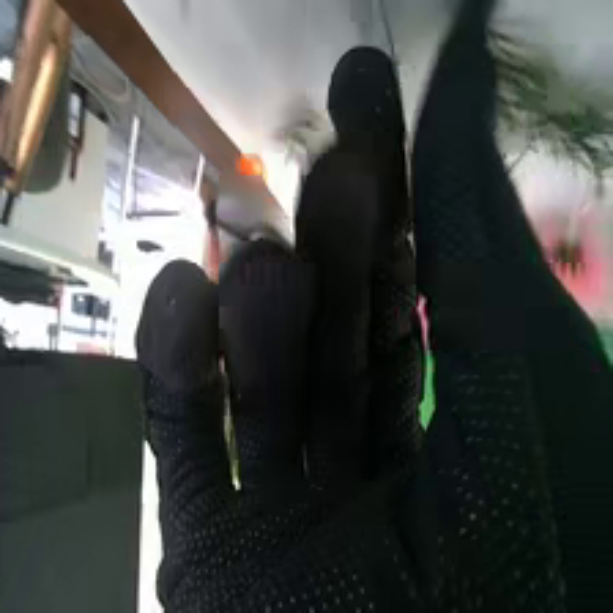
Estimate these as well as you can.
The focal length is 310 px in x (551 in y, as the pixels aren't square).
(1) How far is the spot at column 17, row 559 located from the spot at column 121, row 515 in millimeters? Format: JSON
Solution: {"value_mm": 167}
(2) How far away from the viewer does the spot at column 121, row 515 sit in millimeters? Format: JSON
Solution: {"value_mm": 632}
(3) Is the distance from the camera to the spot at column 17, row 559 greater than the distance to the spot at column 97, row 507? Format: JSON
Solution: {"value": false}
(4) Going by depth from the camera, is the spot at column 327, row 116 the nearer one relative to the spot at column 398, row 36? Format: JSON
Solution: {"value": false}
(5) Seen from the camera, which is farther off, the spot at column 45, row 496 or the spot at column 567, row 266? Format: JSON
Solution: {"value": "spot at column 45, row 496"}
(6) Tell me how far it is between the spot at column 327, row 116 and the spot at column 97, row 507. Report lengths in millimeters. Format: JSON
Solution: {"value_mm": 670}
(7) What's the distance between the spot at column 45, row 496 and the spot at column 398, row 36 in millimeters? Format: JSON
Solution: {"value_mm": 673}
